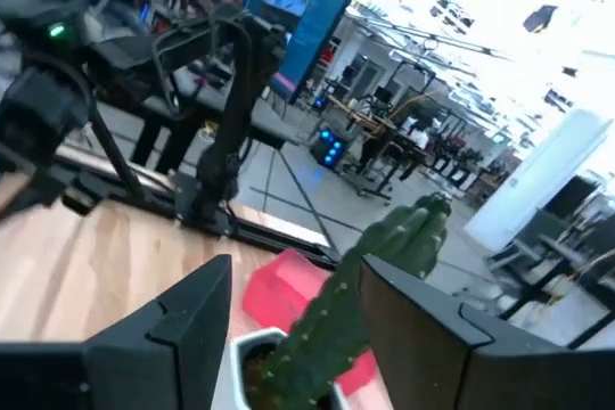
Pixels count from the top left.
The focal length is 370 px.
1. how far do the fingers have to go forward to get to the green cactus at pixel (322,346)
16.6 cm
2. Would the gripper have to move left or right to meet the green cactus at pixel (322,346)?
right
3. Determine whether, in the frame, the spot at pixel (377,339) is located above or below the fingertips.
below
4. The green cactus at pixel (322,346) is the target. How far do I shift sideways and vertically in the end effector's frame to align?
right 4.4 cm and down 17.5 cm
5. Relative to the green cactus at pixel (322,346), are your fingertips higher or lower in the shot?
higher
